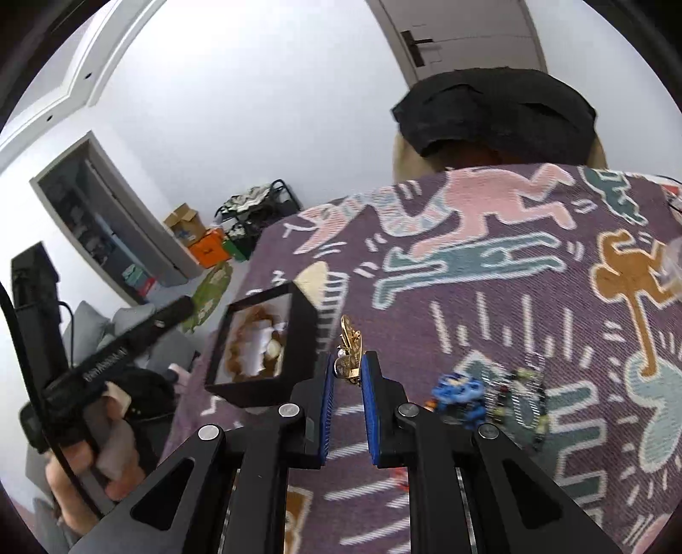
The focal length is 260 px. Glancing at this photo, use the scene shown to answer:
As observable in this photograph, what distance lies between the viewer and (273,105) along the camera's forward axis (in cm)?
129.6

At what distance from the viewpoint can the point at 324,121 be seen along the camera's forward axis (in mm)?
1361

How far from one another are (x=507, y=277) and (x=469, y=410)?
0.490 ft

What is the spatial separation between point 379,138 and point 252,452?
168.9 cm

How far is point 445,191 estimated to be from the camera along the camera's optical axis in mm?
341

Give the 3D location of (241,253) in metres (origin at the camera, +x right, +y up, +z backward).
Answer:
(-0.892, 0.342, -2.112)

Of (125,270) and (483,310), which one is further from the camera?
(125,270)

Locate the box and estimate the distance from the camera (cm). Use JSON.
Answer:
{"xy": [299, 341], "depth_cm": 24.6}

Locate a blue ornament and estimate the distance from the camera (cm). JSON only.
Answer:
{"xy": [456, 394], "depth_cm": 16.7}

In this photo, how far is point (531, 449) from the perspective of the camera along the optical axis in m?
0.13

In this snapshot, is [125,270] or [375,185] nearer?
[375,185]

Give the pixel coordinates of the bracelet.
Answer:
(243, 337)

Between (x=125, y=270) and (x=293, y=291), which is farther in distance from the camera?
(x=125, y=270)

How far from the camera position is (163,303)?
8.372ft

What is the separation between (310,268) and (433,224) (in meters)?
0.19

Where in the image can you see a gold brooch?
(351,345)

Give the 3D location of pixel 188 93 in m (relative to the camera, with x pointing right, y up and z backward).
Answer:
(-1.113, 1.416, -1.197)

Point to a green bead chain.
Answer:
(524, 396)

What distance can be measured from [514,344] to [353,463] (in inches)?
6.76

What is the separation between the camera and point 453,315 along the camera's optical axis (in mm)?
239

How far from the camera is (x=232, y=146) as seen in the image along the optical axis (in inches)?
61.10

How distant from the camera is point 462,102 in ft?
1.30
